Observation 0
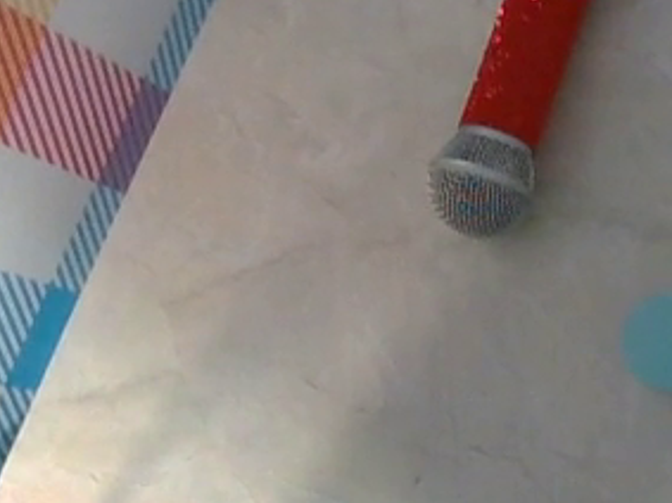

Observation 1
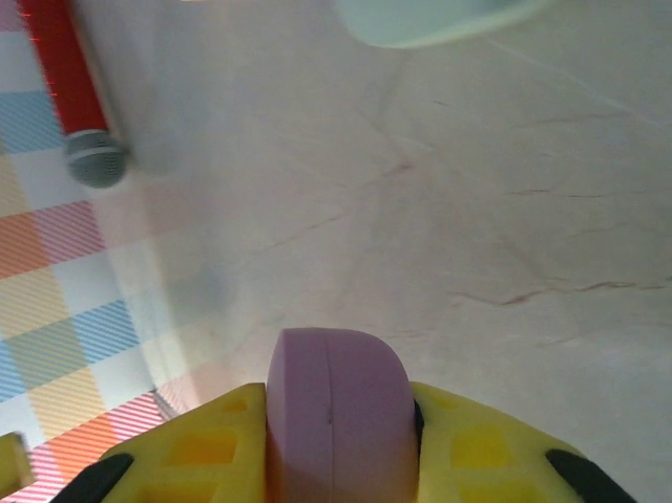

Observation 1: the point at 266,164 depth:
0.200 meters
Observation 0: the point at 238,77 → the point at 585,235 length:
0.283 meters
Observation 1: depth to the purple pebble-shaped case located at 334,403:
0.072 meters
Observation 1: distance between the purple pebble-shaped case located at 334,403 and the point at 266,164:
0.150 meters
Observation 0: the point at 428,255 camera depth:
0.486 meters
